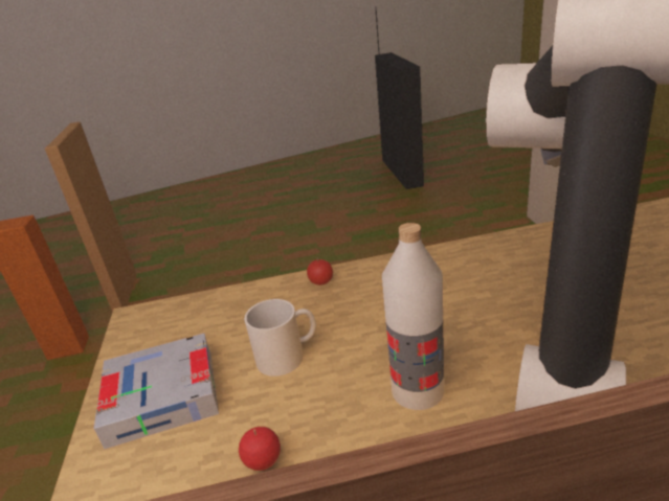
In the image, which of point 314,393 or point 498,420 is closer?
point 498,420

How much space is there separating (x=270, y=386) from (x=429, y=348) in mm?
311

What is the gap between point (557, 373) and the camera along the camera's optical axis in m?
0.628

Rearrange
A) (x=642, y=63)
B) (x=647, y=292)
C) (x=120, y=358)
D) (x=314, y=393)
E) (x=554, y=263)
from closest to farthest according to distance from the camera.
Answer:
(x=642, y=63) < (x=554, y=263) < (x=314, y=393) < (x=120, y=358) < (x=647, y=292)

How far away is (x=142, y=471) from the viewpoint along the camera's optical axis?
788mm

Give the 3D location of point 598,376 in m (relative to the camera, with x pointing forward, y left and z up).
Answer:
(0.616, -0.319, -0.152)

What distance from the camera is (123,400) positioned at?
85.5 cm

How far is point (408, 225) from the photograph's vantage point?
2.354 ft

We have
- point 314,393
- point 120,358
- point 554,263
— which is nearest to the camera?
point 554,263

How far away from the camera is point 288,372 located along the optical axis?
36.88 inches

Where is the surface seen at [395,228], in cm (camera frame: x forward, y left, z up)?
(270.4, -32.2, 11.7)

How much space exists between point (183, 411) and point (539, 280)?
2.488ft

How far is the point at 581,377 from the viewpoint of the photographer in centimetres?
61.5

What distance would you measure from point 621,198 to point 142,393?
0.766 metres

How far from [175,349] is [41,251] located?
124.5 centimetres

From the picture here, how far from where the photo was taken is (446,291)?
1099 millimetres

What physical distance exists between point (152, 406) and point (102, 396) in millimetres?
103

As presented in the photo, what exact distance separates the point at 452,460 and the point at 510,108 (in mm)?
480

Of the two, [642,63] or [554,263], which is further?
[554,263]

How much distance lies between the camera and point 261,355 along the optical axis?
0.917 m

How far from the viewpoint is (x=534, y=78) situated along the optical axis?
615mm

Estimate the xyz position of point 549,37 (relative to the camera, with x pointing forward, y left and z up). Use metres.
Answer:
(2.154, -0.906, 0.902)
